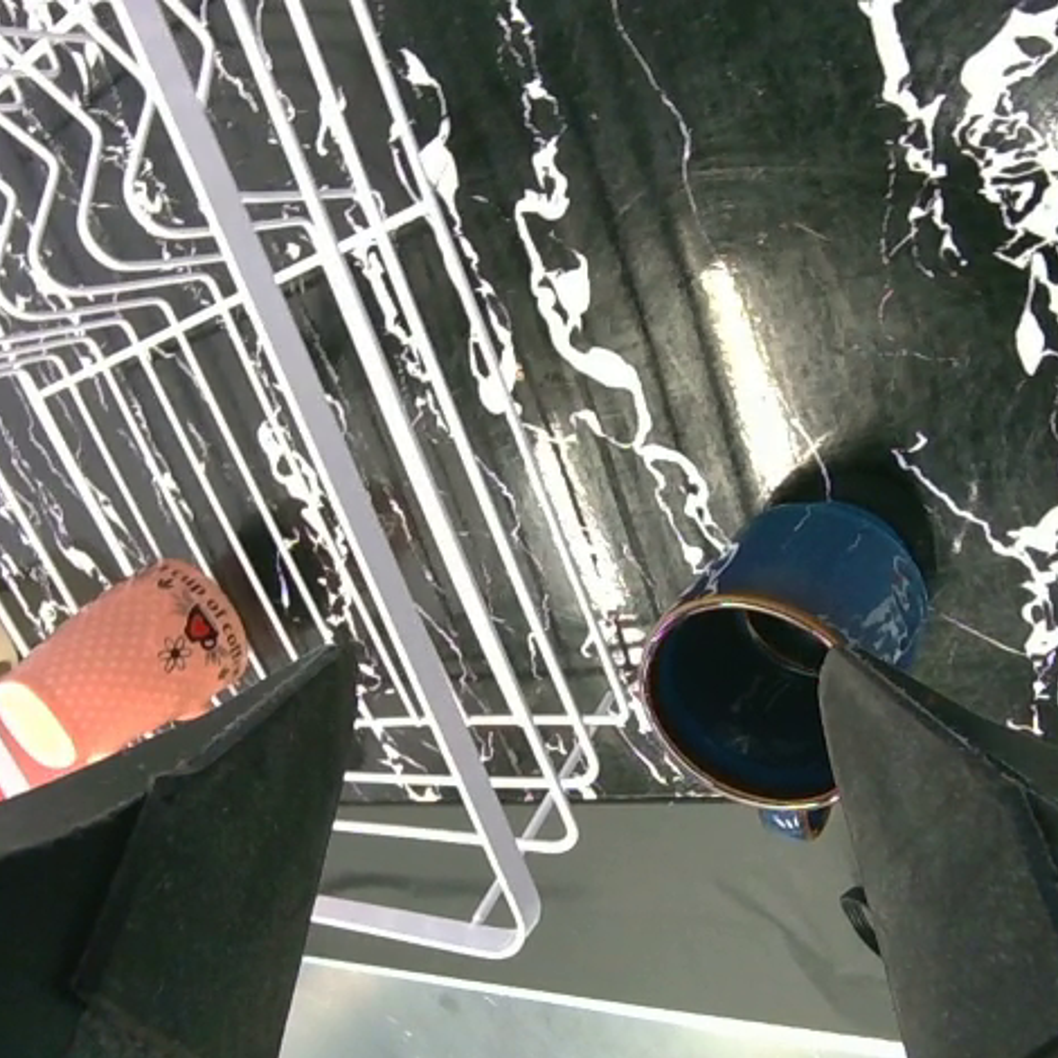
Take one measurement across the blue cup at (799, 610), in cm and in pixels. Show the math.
Physical span ≈ 8.8 cm
Edge pixels: (709, 783), (855, 506)
Apparent span = √((855 - 709)² + (783 - 506)²) = 313 px
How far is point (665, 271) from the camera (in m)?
0.270
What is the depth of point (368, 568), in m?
0.220
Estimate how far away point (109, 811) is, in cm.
7.8
